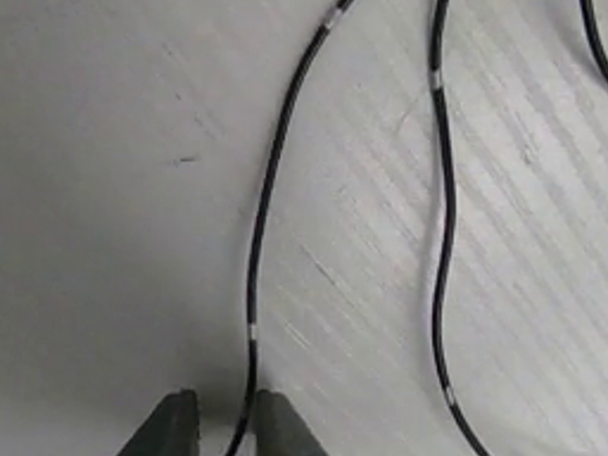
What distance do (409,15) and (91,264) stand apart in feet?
0.189

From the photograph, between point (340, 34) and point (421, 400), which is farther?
point (421, 400)

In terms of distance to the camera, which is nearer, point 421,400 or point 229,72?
point 229,72

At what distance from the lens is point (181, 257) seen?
0.455 feet

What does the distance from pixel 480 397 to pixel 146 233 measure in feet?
0.199

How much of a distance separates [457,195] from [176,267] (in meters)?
0.043

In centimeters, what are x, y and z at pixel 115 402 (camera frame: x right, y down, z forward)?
(-3.1, 2.8, 14.6)

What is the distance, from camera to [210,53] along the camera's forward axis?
0.128m

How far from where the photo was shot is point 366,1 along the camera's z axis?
12.8 centimetres

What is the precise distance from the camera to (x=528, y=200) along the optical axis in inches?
5.55

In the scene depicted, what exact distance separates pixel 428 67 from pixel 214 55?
3.0 cm

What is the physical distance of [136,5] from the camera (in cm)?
12.5

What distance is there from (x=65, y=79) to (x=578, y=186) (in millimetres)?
75

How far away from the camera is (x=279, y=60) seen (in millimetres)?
130

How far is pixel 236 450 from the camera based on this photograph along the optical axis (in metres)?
0.152

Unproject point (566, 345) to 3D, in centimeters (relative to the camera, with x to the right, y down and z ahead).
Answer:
(4.1, 1.9, 15.0)

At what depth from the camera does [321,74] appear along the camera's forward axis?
13.1 centimetres

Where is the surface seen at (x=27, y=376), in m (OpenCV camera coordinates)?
(-0.045, 0.024, 0.143)

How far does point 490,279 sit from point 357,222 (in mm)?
23

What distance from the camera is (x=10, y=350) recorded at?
0.141 m
